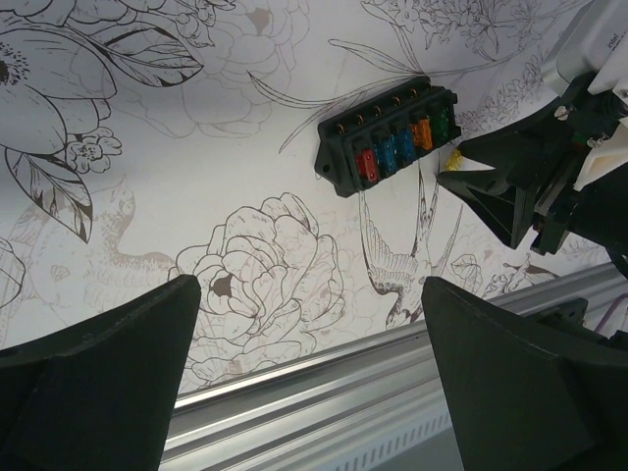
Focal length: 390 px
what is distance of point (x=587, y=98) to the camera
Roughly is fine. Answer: approximately 15 centimetres
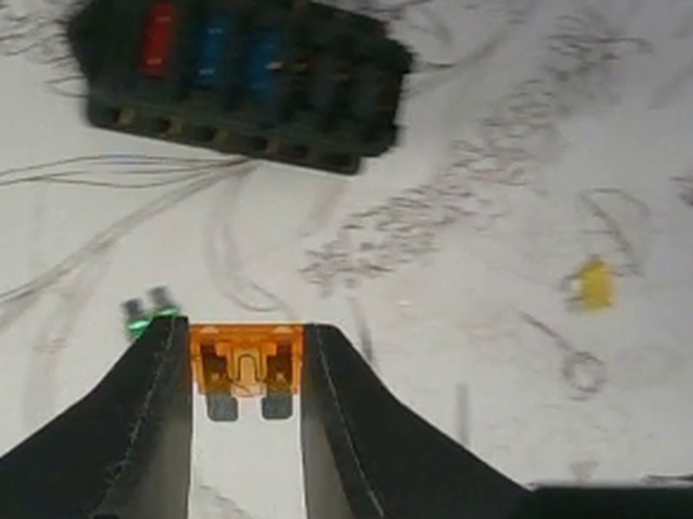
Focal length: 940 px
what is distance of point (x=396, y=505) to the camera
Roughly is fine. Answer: approximately 8 centimetres
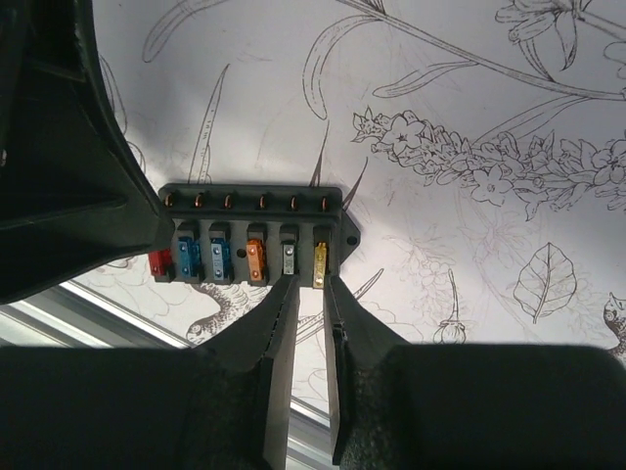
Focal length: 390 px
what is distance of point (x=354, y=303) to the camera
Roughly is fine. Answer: approximately 11 centimetres
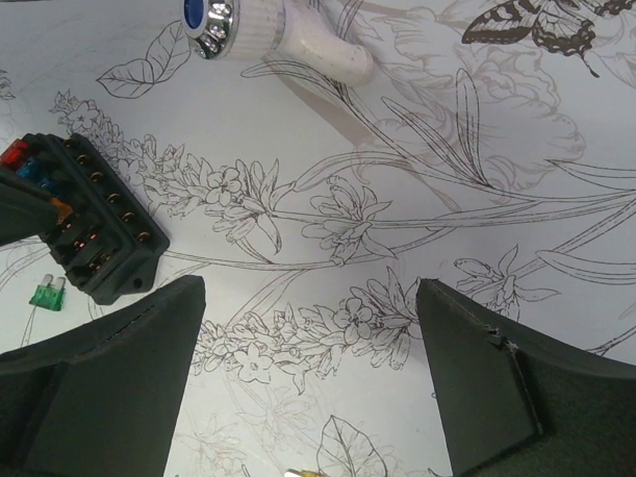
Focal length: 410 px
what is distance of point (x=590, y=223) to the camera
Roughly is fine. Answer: approximately 19 centimetres
